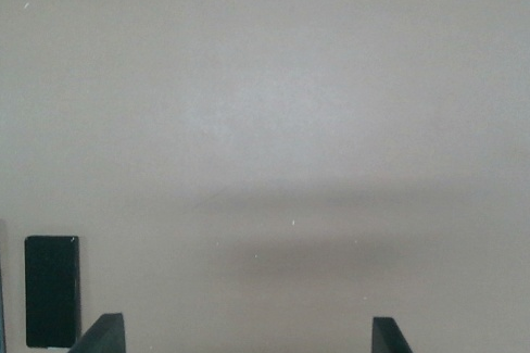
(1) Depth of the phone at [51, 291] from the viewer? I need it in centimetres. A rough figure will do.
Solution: approximately 58 centimetres
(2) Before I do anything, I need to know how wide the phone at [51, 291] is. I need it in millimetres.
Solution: approximately 77 millimetres
